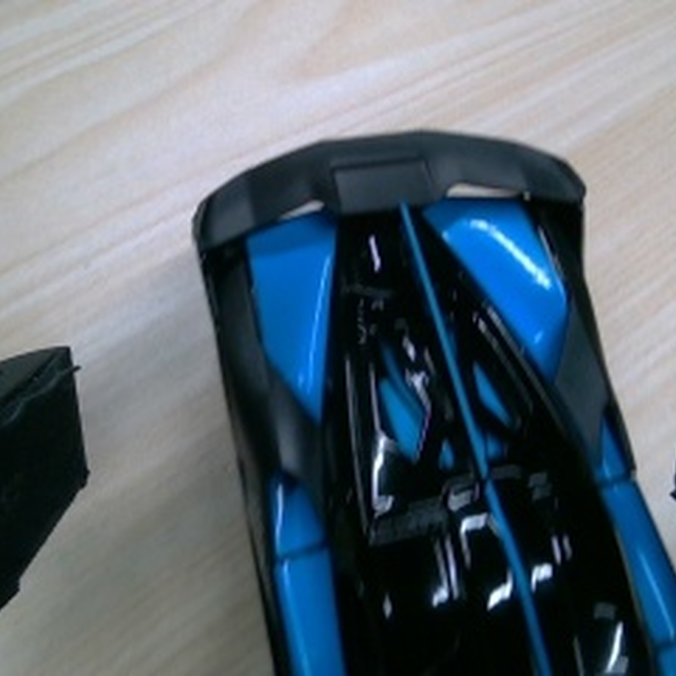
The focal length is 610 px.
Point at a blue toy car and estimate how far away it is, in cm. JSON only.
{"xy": [457, 550], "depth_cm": 8.5}
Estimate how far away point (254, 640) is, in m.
0.108
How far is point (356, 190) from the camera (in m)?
0.102
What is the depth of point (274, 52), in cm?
15.6
